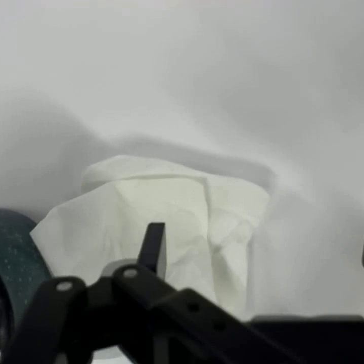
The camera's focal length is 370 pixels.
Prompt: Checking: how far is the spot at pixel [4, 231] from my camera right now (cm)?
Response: 20.2 centimeters

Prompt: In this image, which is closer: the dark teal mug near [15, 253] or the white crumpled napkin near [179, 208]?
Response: The dark teal mug

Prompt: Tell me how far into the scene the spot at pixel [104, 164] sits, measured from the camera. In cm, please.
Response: 24.8 centimeters

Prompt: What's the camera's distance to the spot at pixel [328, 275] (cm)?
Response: 25.7 centimeters

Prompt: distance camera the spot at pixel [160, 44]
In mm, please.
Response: 254 millimeters

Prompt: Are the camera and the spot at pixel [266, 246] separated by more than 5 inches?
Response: Yes

